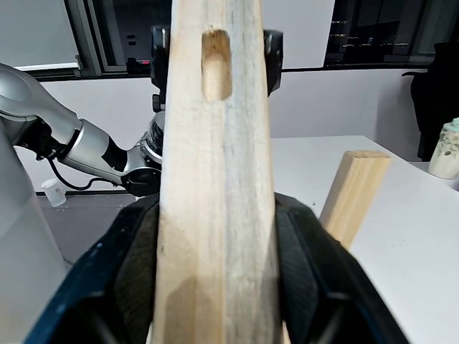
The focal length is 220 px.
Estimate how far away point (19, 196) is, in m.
0.256
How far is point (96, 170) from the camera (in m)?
0.326
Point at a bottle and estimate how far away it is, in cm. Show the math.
Location: (443, 166)
Edges: (443, 126), (443, 178)
Size in pixels = 178 - 126 = 52 px
Actual size ~ 13.6 cm
Distance from the camera = focal length * actual size / size in pixels = 220 * 13.6 / 52 = 57.5 cm
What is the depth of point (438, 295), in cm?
30.5
